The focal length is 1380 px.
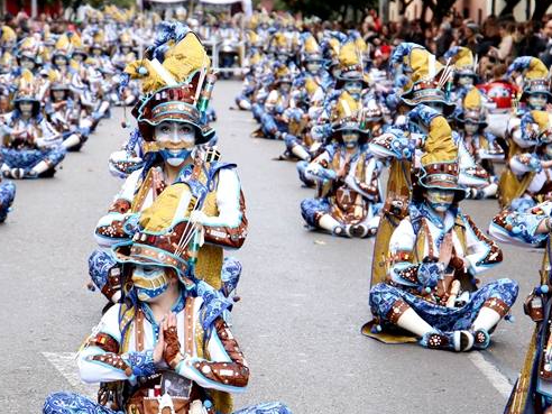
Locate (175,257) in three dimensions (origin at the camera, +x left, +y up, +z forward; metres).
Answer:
(0.46, -0.23, 6.30)

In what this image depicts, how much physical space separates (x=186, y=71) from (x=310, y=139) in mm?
14896

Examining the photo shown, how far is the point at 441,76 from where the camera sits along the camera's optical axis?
11.9 meters

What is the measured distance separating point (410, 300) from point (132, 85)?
24089 millimetres

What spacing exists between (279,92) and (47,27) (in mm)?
9361

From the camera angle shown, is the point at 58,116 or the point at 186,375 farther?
the point at 58,116

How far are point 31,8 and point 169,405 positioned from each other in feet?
175

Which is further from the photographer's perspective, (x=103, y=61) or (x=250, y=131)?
(x=103, y=61)

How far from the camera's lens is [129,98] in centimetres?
3425

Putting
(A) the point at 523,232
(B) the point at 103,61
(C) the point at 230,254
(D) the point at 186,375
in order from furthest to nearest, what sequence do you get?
1. (B) the point at 103,61
2. (C) the point at 230,254
3. (A) the point at 523,232
4. (D) the point at 186,375

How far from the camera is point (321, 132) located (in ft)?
53.6

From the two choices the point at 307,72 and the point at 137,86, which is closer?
the point at 307,72

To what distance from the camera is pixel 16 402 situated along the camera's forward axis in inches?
320

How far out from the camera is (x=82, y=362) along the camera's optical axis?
626 cm

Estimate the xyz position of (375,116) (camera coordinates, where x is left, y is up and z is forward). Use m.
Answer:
(-1.14, 1.04, 15.99)

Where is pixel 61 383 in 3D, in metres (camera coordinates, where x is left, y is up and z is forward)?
(1.34, -1.10, 8.57)

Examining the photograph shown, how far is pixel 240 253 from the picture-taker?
13.8 meters

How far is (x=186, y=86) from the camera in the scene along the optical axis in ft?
26.7

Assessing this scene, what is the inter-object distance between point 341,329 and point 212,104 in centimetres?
2584

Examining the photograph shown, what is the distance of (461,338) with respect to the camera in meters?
9.76

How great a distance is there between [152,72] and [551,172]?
7.37 m

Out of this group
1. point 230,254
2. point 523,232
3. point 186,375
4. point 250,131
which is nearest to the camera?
point 186,375

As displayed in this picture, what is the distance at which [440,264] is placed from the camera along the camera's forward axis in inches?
398
